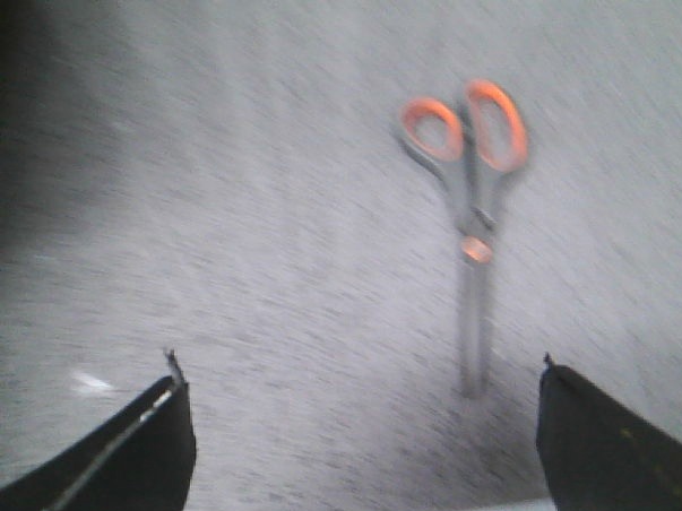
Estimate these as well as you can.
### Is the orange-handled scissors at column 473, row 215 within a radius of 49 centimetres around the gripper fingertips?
yes

